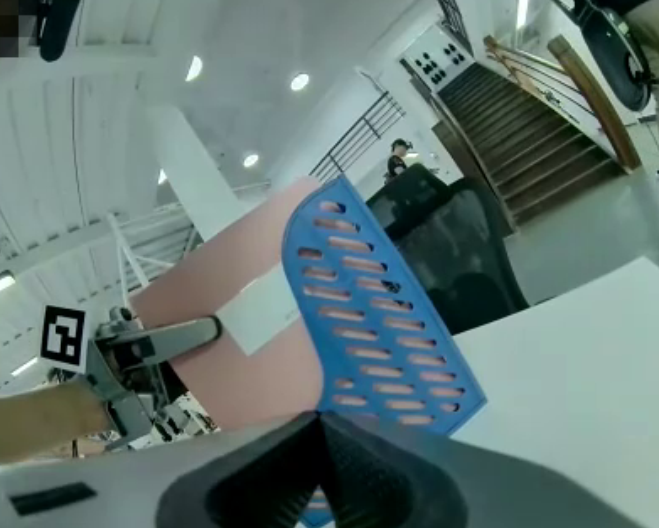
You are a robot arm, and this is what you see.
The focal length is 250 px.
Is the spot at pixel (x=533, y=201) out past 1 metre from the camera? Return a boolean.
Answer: true
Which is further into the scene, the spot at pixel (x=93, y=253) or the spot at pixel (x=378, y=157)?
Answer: the spot at pixel (x=378, y=157)
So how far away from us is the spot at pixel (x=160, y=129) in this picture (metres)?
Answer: approximately 1.40 metres
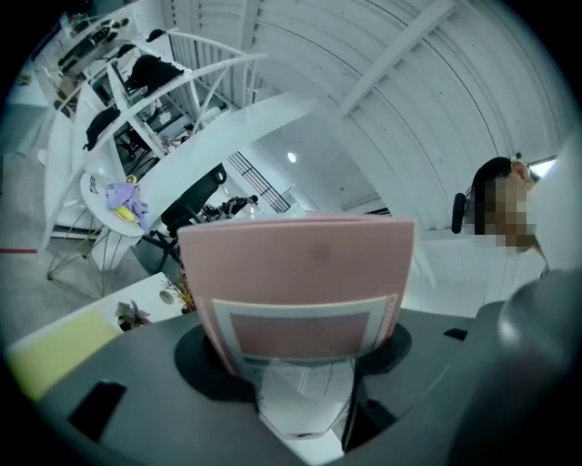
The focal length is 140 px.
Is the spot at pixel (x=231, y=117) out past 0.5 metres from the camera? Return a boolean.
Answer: true
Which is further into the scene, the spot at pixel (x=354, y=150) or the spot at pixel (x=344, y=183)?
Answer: the spot at pixel (x=344, y=183)
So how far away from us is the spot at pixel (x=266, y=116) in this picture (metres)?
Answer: approximately 1.03 metres
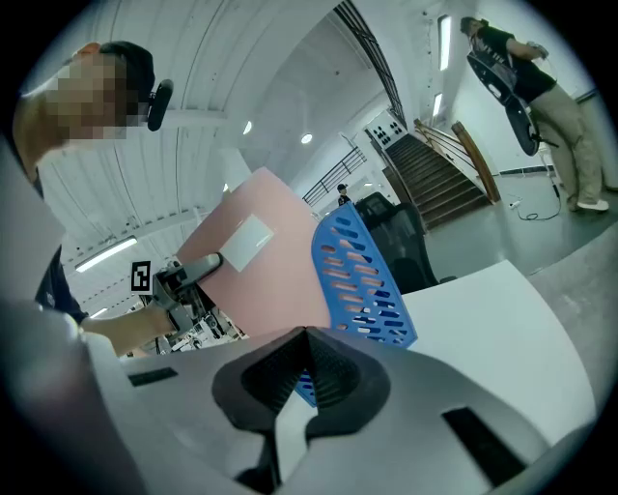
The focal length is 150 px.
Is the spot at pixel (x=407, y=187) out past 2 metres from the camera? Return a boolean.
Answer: true
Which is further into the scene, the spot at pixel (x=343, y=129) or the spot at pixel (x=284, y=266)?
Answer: the spot at pixel (x=343, y=129)
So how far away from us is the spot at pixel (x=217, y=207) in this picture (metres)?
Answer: approximately 0.23 metres
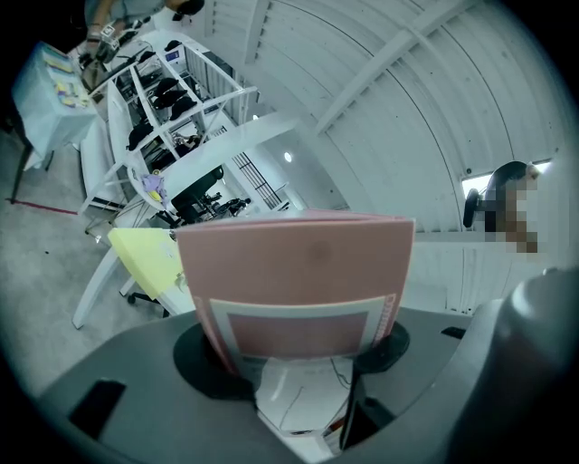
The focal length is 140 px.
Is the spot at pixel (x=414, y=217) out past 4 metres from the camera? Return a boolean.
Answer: false
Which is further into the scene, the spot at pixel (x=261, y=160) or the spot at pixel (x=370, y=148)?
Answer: the spot at pixel (x=261, y=160)
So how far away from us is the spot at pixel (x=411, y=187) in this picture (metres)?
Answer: approximately 1.30 metres
